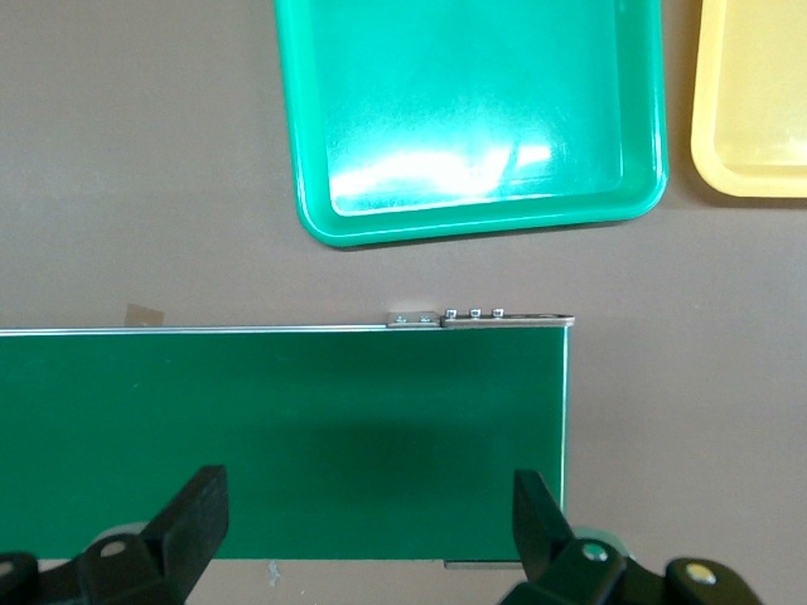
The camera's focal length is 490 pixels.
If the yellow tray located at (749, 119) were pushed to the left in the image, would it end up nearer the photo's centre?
yes

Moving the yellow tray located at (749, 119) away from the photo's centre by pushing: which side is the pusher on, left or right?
left

